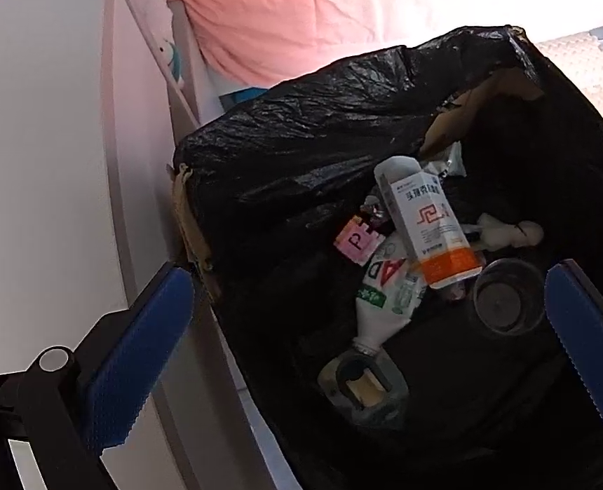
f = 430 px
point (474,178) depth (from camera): 47.1cm
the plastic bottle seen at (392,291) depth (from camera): 43.7cm
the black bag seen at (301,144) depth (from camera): 33.9cm
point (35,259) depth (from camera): 19.8cm
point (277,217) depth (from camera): 41.6cm
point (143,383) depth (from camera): 8.9cm
